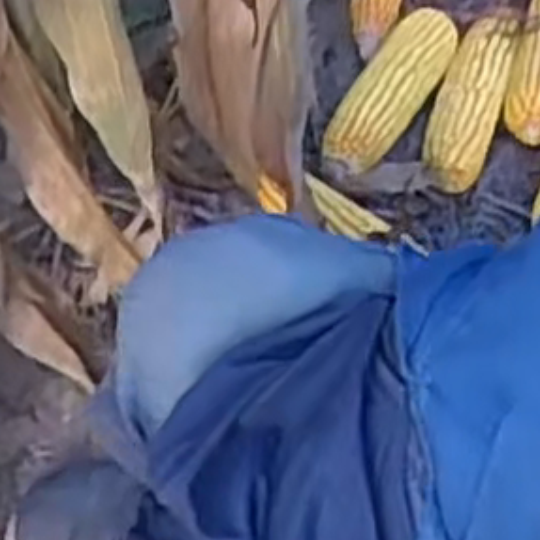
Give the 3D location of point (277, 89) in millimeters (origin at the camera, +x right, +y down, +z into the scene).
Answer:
(5, -133, 940)

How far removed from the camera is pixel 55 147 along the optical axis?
2.709 ft

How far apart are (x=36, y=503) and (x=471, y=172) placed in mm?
460

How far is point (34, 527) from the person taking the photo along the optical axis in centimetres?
93.2

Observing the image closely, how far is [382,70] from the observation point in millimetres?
1164

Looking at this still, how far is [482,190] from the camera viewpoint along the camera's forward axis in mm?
1122

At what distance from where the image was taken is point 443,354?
0.435 meters

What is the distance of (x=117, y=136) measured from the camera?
2.775 ft

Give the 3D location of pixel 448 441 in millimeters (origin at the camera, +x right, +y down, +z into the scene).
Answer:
(59, 56, 426)

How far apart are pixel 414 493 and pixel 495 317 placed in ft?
0.208

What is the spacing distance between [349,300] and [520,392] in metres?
0.089

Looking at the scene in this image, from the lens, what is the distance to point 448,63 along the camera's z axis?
1.170 m

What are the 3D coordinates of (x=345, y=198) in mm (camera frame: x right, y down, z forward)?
(64, -61, 1088)

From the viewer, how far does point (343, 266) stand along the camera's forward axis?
1.654 feet

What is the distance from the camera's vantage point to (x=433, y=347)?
0.440m

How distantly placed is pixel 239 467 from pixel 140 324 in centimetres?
9.2
